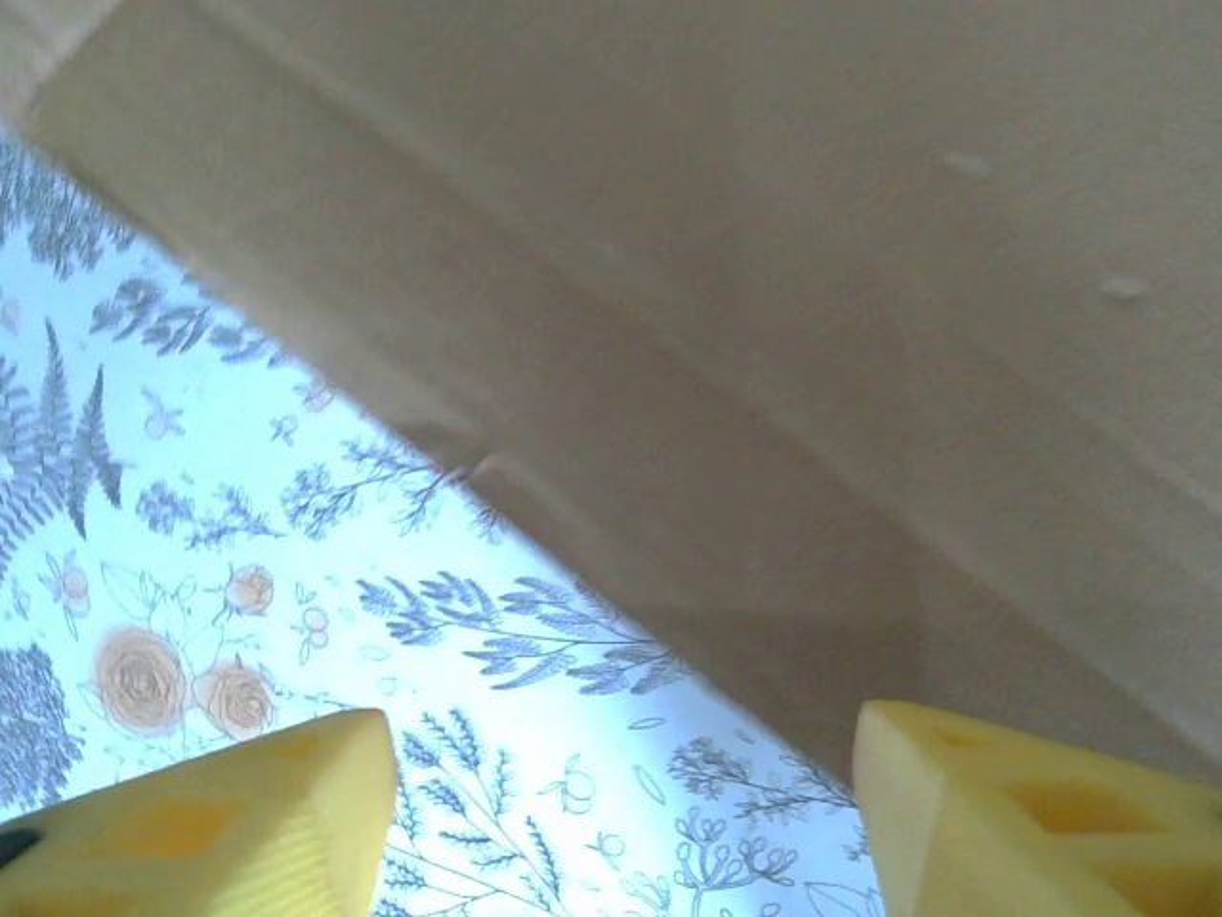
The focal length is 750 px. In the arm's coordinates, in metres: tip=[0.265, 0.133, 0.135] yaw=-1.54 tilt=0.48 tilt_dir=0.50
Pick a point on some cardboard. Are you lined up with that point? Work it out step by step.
Cardboard: pixel (804, 310)
Spot straight below the gripper: (719, 578)
Gap right in the picture ≈ 0.024 m
Gap up in the picture ≈ 0.074 m
Picture right, in the arm's axes = (cos(yaw), sin(yaw)) = (cos(-1.54), sin(-1.54)) = (0.031, -1.000)
Picture up, in the arm's axes = (-sin(yaw), cos(yaw)) = (1.000, 0.031)
Move = gap right × picture right + gap up × picture up = 0.024 × (0.031, -1.000) + 0.074 × (1.000, 0.031) = (0.075, -0.022) m
Goal = tip + move = (0.265, 0.133) + (0.075, -0.022) = (0.340, 0.111) m
Distance to move = √(0.075² + (-0.022)²) = 0.078 m
Lined up (within 0.02 m)? 0.078 ≥ 0.02, so no
